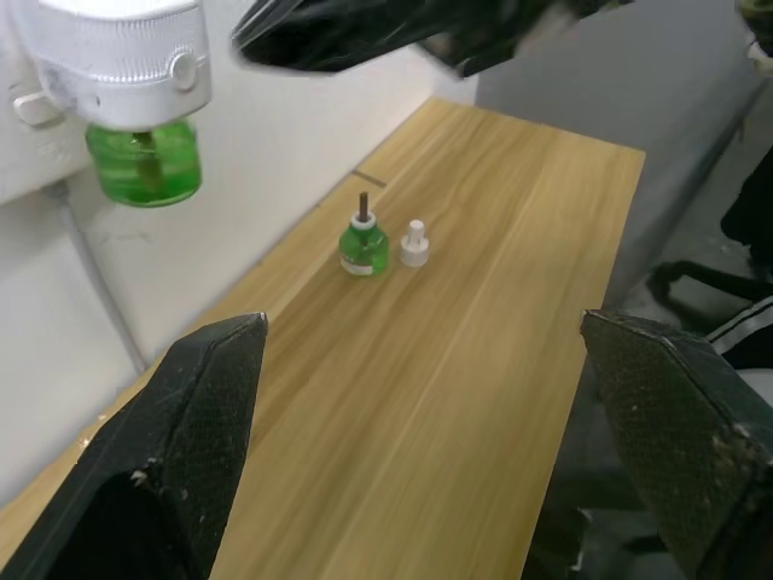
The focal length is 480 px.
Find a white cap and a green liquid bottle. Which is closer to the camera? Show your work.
White cap: at (413, 242), depth: about 42.3 cm
Green liquid bottle: at (143, 163), depth: about 18.2 cm
Compare the depths: 18.2 < 42.3
Closer to the camera: green liquid bottle
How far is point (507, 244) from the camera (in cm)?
46.0
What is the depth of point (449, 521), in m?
0.291
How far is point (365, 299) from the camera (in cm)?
40.8
